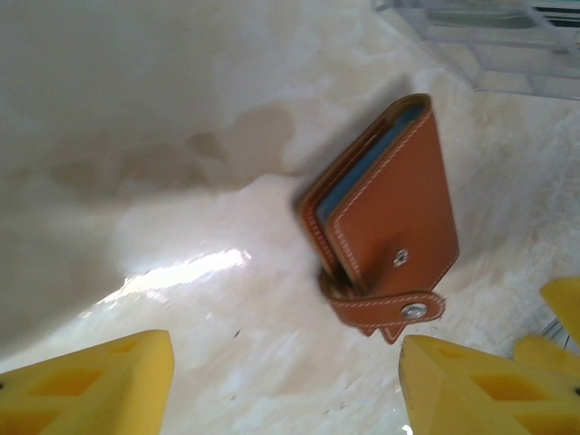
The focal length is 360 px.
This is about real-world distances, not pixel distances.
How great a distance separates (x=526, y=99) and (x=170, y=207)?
24.6 centimetres

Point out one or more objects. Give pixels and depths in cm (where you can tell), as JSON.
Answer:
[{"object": "card holder", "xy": [390, 227], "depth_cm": 15.0}, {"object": "clear rack", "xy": [488, 32]}]

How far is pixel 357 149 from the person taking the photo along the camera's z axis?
140 millimetres

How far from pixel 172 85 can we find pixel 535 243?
0.370 metres

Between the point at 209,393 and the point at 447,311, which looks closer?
the point at 209,393

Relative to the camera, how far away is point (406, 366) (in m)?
0.089

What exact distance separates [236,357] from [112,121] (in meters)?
0.100

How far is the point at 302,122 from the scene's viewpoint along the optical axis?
0.420 ft

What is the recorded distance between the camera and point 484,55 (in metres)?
0.152

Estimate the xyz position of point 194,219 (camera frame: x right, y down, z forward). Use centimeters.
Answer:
(-2.9, 0.0, 11.4)

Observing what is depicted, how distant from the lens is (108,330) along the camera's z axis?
10.8 cm

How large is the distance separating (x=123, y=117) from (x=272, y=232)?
6.5 cm

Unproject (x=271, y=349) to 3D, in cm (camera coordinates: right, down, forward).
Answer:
(-0.6, 5.6, 15.6)

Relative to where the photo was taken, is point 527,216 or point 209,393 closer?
point 209,393

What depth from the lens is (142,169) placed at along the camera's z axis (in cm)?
10.0

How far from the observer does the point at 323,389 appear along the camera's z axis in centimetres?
19.1

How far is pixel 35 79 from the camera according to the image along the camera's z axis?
0.079m
